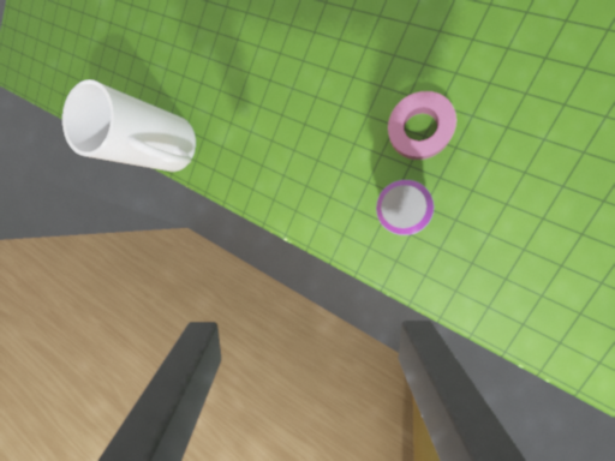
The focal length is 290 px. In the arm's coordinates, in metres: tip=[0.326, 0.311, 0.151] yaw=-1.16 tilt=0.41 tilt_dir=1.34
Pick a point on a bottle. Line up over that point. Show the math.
Bottle: pixel (405, 207)
Where the gripper would land: (370, 263)
Error right in the picture: about 0.037 m
Error up in the picture: about 0.059 m
Picture right, in the arm's axes = (cos(yaw), sin(yaw)) = (cos(-1.16), sin(-1.16)) = (0.399, -0.917)
Picture up, in the arm's axes = (-sin(yaw), cos(yaw)) = (0.917, 0.399)
Move = error right * picture right + error up * picture up = 0.037 * (0.399, -0.917) + 0.059 * (0.917, 0.399) = (0.069, -0.010) m
New position = tip + move = (0.326, 0.311) + (0.069, -0.010) = (0.395, 0.301) m
Length of the move = sqrt(0.069^2 + (-0.010)^2) = 0.070 m
Lined up before moving (within 0.02 m)? 0.070 >= 0.02, so no
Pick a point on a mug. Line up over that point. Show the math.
Mug: pixel (125, 129)
Where the gripper would land: (370, 263)
Error right in the picture: about -0.234 m
Error up in the picture: about 0.142 m
Picture right, in the arm's axes = (cos(yaw), sin(yaw)) = (cos(-1.16), sin(-1.16)) = (0.399, -0.917)
Picture up, in the arm's axes = (-sin(yaw), cos(yaw)) = (0.917, 0.399)
Move = error right * picture right + error up * picture up = -0.234 * (0.399, -0.917) + 0.142 * (0.917, 0.399) = (0.037, 0.271) m
New position = tip + move = (0.326, 0.311) + (0.037, 0.271) = (0.363, 0.582) m
Length of the move = sqrt(0.037^2 + 0.271^2) = 0.274 m
Lined up before moving (within 0.02 m)? 0.274 >= 0.02, so no
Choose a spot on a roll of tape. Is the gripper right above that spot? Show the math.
Roll of tape: pixel (422, 107)
Where the gripper would land: (370, 263)
Error right in the picture: about 0.050 m
Error up in the picture: about 0.155 m
Picture right, in the arm's axes = (cos(yaw), sin(yaw)) = (cos(-1.16), sin(-1.16)) = (0.399, -0.917)
Picture up, in the arm's axes = (-sin(yaw), cos(yaw)) = (0.917, 0.399)
Move = error right * picture right + error up * picture up = 0.050 * (0.399, -0.917) + 0.155 * (0.917, 0.399) = (0.162, 0.016) m
New position = tip + move = (0.326, 0.311) + (0.162, 0.016) = (0.488, 0.327) m
Length of the move = sqrt(0.162^2 + 0.016^2) = 0.163 m
Lined up (within 0.02 m)? 0.163 >= 0.02, so no
